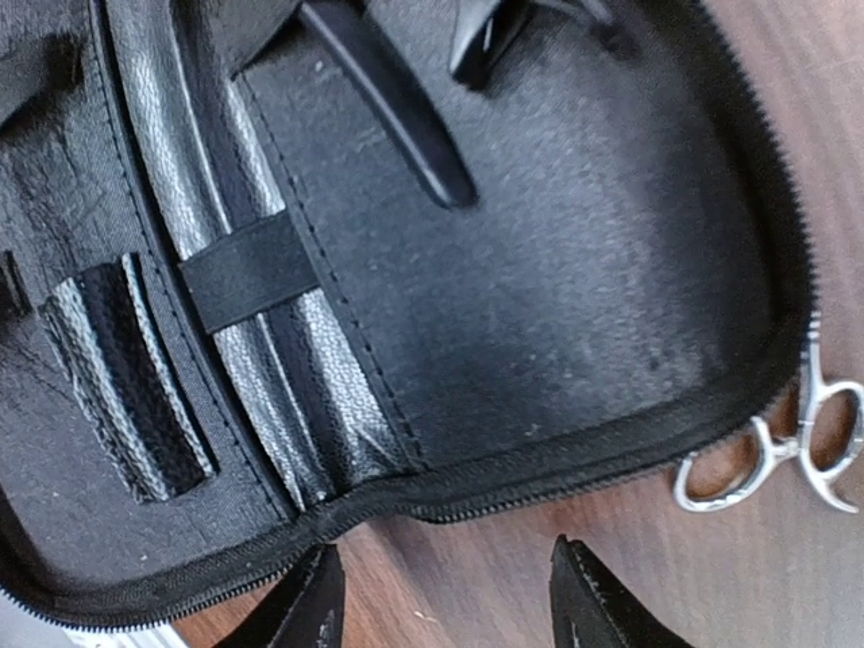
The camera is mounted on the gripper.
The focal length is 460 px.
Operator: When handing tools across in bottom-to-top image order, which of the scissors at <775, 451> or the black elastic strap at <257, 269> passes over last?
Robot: the black elastic strap
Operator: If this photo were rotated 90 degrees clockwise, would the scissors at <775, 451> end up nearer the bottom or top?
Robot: bottom
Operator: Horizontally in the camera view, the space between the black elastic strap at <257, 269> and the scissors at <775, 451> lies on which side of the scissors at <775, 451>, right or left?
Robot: left
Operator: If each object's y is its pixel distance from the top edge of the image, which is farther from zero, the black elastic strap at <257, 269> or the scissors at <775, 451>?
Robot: the scissors
